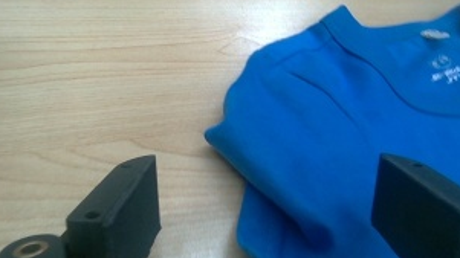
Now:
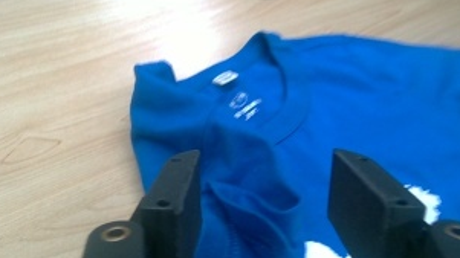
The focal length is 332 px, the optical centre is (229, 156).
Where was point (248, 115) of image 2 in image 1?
[450, 79]
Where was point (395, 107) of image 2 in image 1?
out of view
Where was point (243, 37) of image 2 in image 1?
[436, 8]
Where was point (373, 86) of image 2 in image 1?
out of view
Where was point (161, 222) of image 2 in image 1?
on the gripper
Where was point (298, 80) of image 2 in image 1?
out of view
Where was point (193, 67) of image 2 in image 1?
[390, 21]
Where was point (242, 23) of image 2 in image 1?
out of view
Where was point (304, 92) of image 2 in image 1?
out of view
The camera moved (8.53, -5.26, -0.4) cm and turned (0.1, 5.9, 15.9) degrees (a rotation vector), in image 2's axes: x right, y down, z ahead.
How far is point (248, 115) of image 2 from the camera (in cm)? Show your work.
In image 1: (450, 79)
Lens distortion: small
Corrected for the turn = (450, 79) rotated by (-0.1, -5.9, -15.9) degrees = (377, 34)
Parallax in x = 377 - 248 = 129 px
Pixels from centre = 377 - 229 = 148 px
Depth = (focal length × move right - pixels from centre × move ahead) / parallax = (332 × 8.53 - 148 × (-0.4)) / 129 = (2831.96 - (-59.2)) / 129 = 2891.16 / 129 = 22.4 cm
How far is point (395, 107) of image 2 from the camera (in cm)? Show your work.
In image 1: out of view, so can't triangulate
Depth ≈ 24.5 cm
